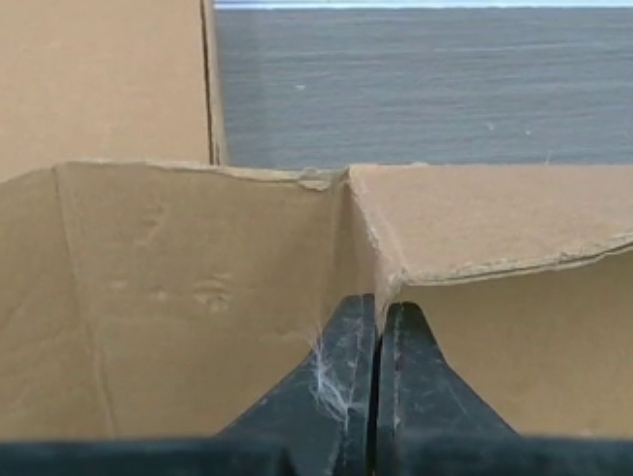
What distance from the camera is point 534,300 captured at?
18.8 cm

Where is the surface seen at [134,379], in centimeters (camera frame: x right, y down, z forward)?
(-4.9, 3.8, 21.0)

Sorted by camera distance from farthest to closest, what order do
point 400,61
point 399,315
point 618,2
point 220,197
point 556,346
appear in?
point 618,2 → point 400,61 → point 556,346 → point 220,197 → point 399,315

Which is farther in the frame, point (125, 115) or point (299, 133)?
point (299, 133)

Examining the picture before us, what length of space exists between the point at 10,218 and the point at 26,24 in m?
0.219

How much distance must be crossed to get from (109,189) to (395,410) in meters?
0.110

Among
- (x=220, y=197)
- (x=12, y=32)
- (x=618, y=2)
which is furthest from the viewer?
(x=618, y=2)

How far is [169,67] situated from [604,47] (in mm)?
275

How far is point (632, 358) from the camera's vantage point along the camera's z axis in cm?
20.3

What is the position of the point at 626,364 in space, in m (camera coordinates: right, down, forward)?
(0.085, 0.035, 0.203)

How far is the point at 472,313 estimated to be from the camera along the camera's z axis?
18.9cm

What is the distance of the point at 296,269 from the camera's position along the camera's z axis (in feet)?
0.605

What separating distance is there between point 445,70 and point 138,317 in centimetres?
30.0

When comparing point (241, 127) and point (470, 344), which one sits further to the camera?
point (241, 127)

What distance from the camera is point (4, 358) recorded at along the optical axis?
0.642ft

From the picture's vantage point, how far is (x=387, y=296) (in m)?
0.127

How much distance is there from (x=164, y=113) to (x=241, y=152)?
7.6 cm

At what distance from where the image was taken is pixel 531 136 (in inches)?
16.36

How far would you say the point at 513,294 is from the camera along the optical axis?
0.613 feet

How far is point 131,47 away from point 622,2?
1.080 ft

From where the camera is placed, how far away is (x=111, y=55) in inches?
13.95

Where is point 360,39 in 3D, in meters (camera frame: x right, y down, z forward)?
(0.027, -0.120, 0.459)

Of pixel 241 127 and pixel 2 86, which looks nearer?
pixel 2 86
